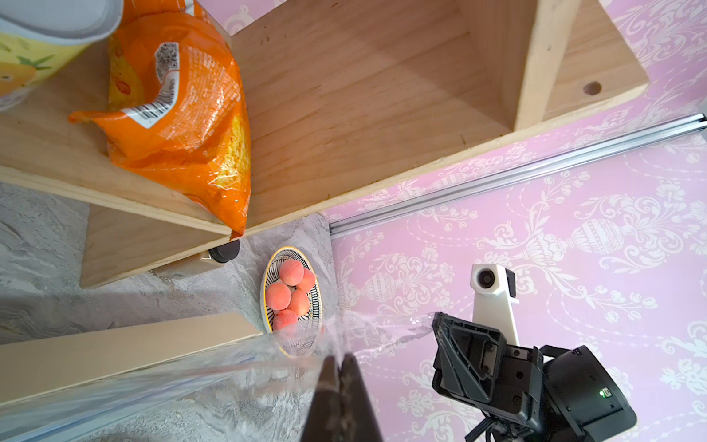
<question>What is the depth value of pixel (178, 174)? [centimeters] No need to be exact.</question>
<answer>~16 cm</answer>
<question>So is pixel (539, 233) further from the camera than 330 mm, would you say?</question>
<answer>yes</answer>
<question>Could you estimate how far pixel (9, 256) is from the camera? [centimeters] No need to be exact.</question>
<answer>~26 cm</answer>
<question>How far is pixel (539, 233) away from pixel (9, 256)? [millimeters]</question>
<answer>~960 mm</answer>
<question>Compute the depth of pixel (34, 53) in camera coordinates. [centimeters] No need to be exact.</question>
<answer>~9 cm</answer>
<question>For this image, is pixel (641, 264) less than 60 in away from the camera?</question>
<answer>yes</answer>
